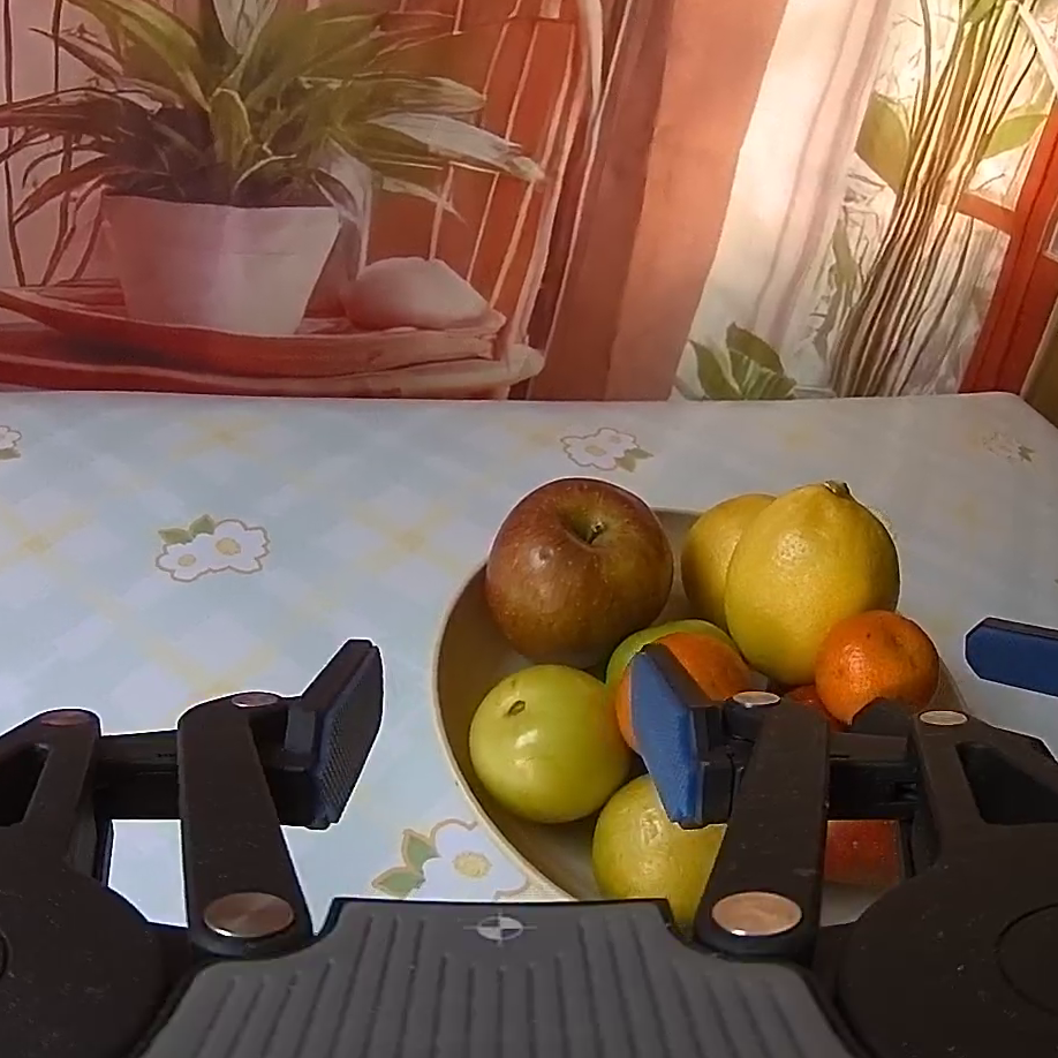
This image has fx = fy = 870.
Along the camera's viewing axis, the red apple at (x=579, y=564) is 26.9 cm out.
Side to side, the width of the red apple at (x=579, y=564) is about 6.4 cm.
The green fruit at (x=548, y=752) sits 22.4 cm from the camera.
